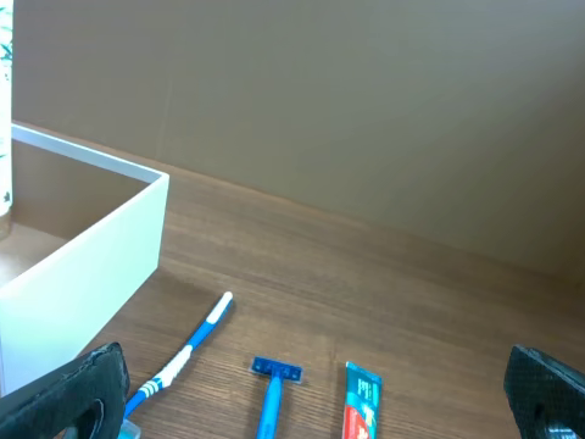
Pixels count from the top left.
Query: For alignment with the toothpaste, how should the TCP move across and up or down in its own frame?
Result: right by 1.2 inches and down by 7.4 inches
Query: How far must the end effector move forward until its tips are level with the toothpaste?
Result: 6.6 inches
